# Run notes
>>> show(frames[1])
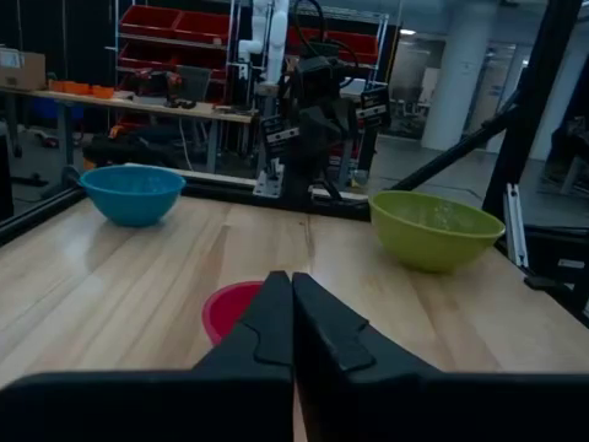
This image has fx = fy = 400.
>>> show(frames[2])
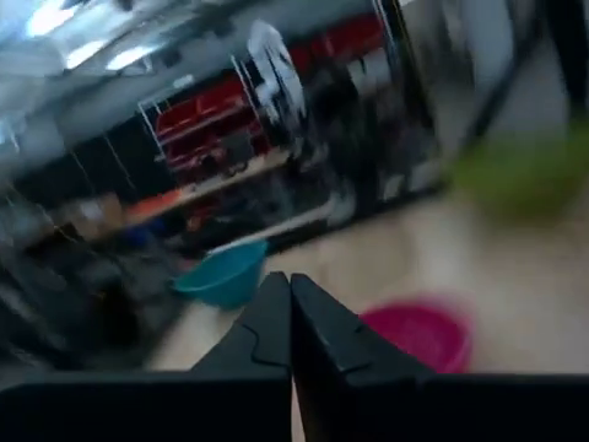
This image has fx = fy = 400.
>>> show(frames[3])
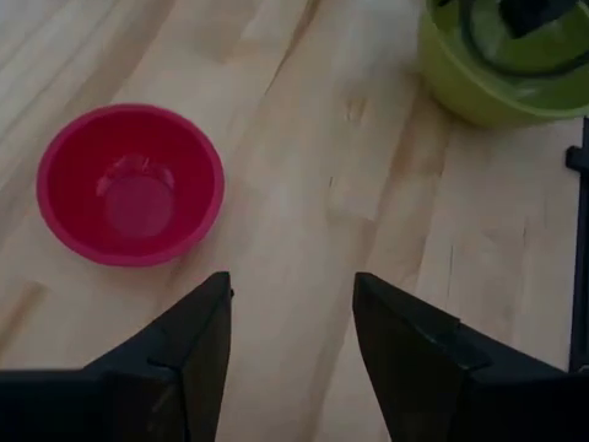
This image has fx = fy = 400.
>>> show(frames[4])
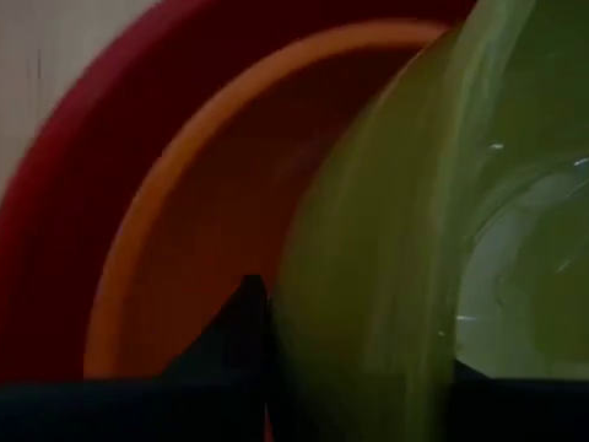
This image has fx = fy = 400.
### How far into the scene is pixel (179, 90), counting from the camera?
10.6 cm

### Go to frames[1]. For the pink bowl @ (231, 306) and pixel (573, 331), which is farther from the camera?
pixel (573, 331)

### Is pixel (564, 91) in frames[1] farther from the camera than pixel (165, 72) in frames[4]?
yes

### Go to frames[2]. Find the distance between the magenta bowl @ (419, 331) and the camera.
36.2 cm

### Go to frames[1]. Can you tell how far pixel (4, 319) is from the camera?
34.0 cm

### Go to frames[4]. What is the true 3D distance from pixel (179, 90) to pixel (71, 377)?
8.0 cm

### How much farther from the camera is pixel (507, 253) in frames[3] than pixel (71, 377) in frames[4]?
28.9 cm

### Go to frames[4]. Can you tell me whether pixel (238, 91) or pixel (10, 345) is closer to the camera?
pixel (10, 345)

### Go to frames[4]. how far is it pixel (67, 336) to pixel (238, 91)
8.2 cm

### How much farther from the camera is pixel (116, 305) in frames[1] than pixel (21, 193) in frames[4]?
30.9 cm

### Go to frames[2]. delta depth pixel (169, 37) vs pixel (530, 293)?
236.7 cm

